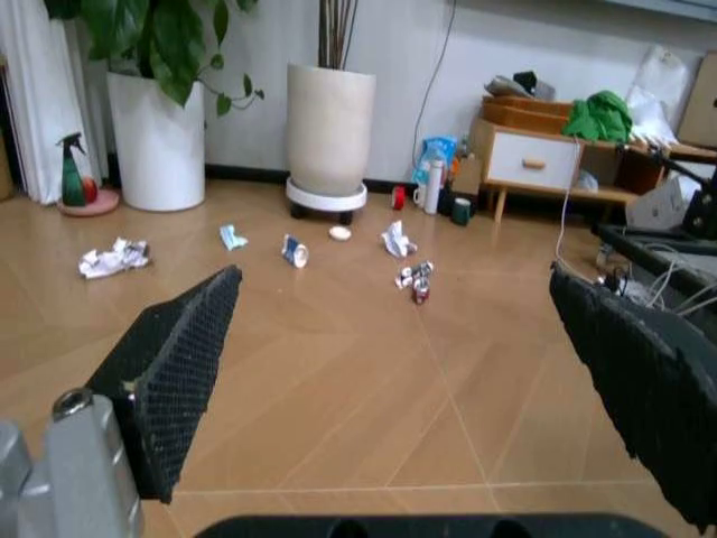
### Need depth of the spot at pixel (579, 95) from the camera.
Somewhere near 2157 millimeters.

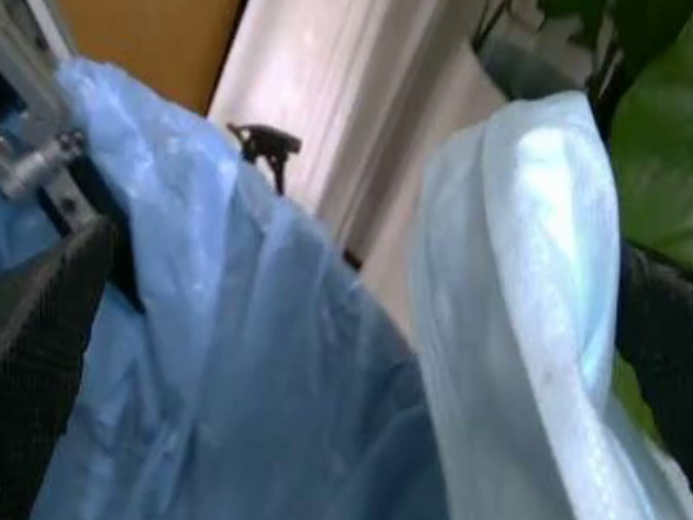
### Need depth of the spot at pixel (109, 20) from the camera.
Somewhere near 768 millimeters.

